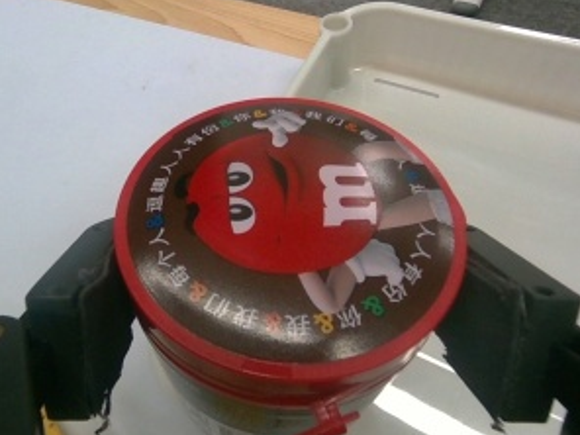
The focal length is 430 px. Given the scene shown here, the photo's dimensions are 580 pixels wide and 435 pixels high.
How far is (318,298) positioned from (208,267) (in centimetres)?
1.9

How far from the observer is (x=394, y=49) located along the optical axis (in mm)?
231

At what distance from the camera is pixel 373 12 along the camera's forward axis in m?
0.216

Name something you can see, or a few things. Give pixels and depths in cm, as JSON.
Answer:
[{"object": "brown candy jar", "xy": [289, 228], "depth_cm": 7.7}, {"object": "white tray", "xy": [514, 73], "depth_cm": 21.7}]

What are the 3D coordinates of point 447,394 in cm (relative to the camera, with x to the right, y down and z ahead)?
(5.9, 6.7, 16.8)

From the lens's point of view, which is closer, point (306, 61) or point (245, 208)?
point (245, 208)

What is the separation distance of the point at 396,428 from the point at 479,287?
105 mm

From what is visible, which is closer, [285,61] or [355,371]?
[355,371]

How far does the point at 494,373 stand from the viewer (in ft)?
0.258

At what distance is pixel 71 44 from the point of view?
0.903ft

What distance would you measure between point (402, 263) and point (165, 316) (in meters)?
0.041

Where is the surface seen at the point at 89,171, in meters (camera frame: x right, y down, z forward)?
(-0.111, -0.026, 0.225)

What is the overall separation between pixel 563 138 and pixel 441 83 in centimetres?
6.2

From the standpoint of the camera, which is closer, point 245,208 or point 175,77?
point 245,208

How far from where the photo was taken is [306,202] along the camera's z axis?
0.080 m

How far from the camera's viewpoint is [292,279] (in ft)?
0.235

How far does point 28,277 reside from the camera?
0.644 feet

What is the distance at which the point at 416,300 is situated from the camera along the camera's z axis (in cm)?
7.2
